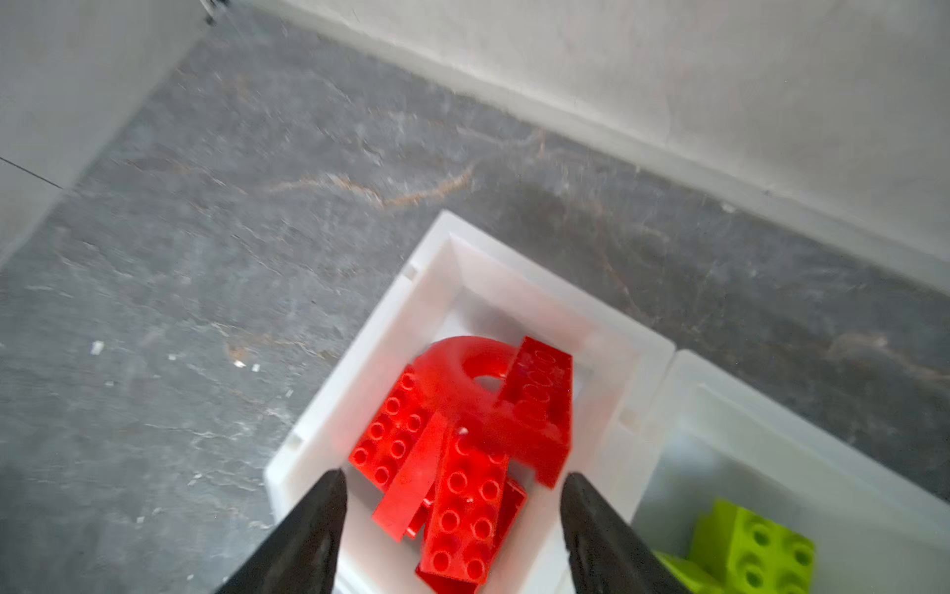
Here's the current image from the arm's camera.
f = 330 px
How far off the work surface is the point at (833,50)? 72 millimetres
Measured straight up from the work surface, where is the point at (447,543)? 51 millimetres
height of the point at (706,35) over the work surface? 63 millimetres
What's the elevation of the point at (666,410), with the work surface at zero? 80 millimetres
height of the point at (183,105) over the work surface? 0 millimetres
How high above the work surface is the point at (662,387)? 80 millimetres
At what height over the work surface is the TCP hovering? 124 millimetres
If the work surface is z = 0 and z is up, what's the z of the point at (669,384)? 80 millimetres
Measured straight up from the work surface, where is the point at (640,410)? 80 millimetres
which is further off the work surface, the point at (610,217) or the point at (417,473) The point at (417,473)
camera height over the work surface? 227 millimetres
